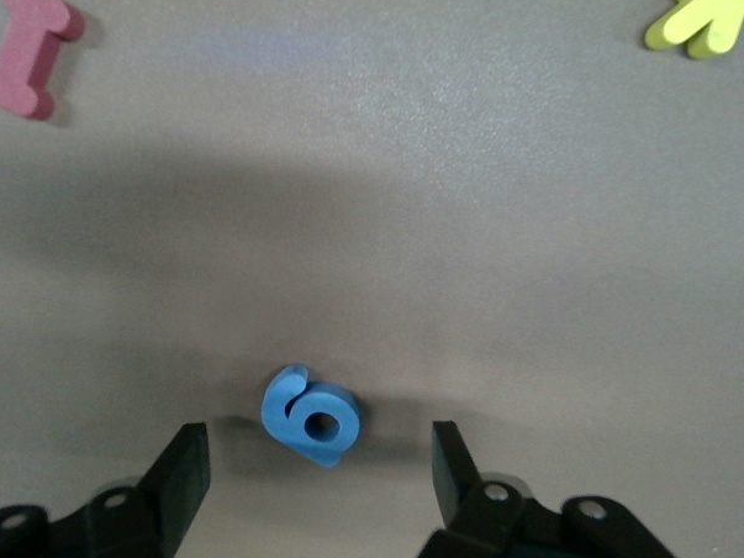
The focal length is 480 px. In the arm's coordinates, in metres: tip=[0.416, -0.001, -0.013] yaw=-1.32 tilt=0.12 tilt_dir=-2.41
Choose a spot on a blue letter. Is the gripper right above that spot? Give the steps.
Blue letter: pixel (314, 419)
Where the gripper would land: (320, 437)
Offset right in the picture ~ -0.001 m
Offset up in the picture ~ 0.012 m
Picture right, in the arm's axes = (cos(yaw), sin(yaw)) = (cos(-1.32), sin(-1.32)) = (0.248, -0.969)
Picture up, in the arm's axes = (-sin(yaw), cos(yaw)) = (0.969, 0.248)
Move = offset right * picture right + offset up * picture up = -0.001 * (0.248, -0.969) + 0.012 * (0.969, 0.248) = (0.011, 0.004) m
New position = tip + move = (0.416, -0.001) + (0.011, 0.004) = (0.427, 0.003) m
Distance to move = sqrt(0.011**2 + 0.004**2) = 0.012 m
Lined up (within 0.02 m)? 0.012 < 0.02, so yes
